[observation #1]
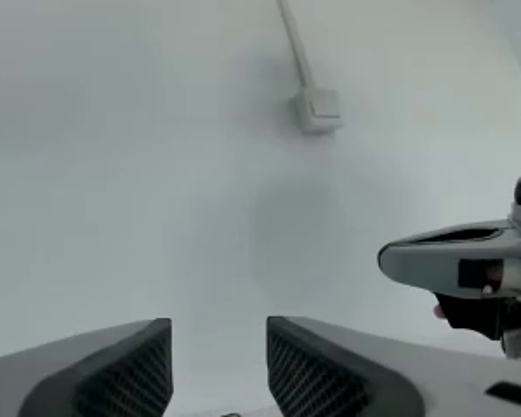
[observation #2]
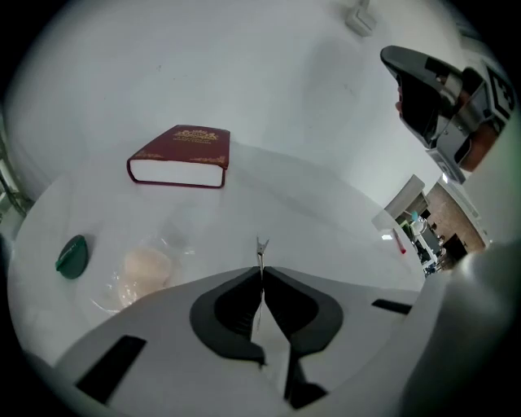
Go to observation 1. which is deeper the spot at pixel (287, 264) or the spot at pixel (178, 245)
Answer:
The spot at pixel (287, 264)
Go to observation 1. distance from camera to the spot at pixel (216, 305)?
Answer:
438 mm
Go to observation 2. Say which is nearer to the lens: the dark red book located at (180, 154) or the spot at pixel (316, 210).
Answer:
The dark red book located at (180, 154)
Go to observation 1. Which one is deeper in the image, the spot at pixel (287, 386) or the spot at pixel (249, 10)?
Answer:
The spot at pixel (249, 10)
